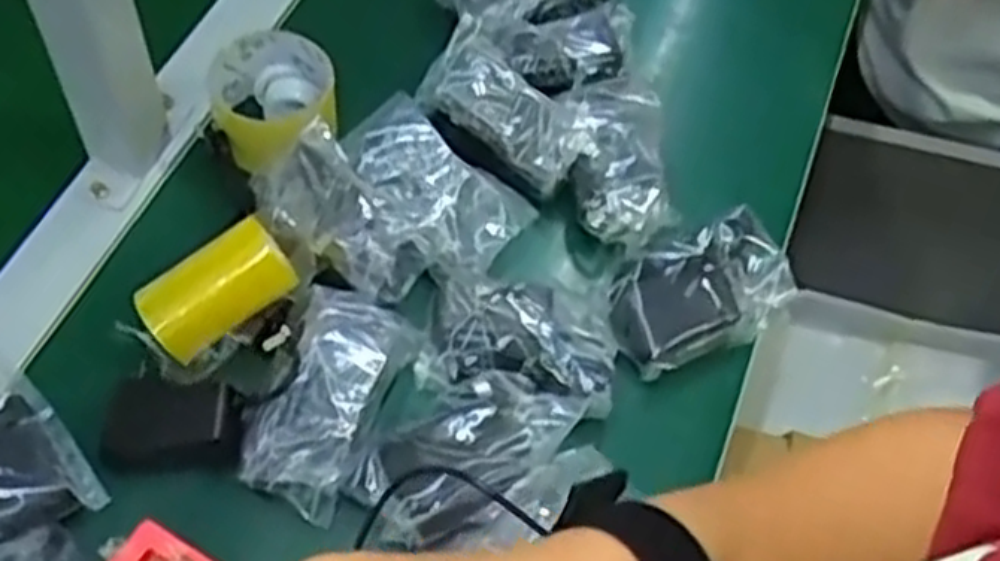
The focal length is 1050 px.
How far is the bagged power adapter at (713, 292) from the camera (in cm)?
67.5
